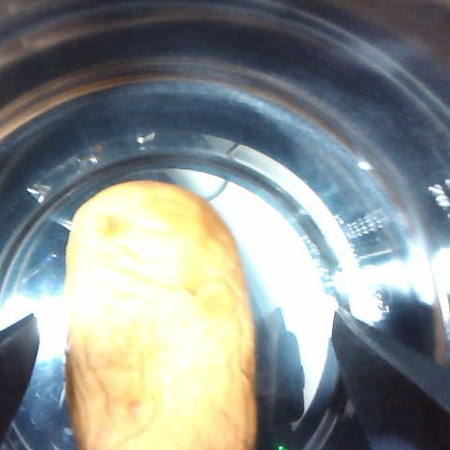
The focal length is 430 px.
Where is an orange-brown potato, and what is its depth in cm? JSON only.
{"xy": [161, 355], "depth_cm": 9.6}
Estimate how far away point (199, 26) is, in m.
0.12
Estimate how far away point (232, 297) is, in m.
0.10
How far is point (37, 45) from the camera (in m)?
0.12
